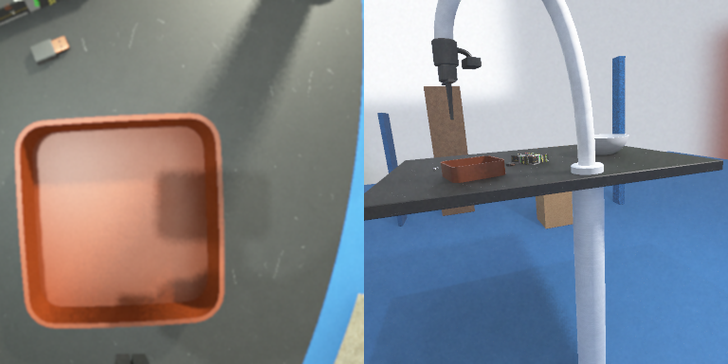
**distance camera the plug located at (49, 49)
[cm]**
~27.1 centimetres.

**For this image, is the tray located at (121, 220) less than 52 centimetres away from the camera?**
Yes.

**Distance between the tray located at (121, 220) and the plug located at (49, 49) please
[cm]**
~15.4 centimetres.

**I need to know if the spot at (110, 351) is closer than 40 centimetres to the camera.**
Yes.

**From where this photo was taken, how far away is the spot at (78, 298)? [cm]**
~28.0 centimetres.

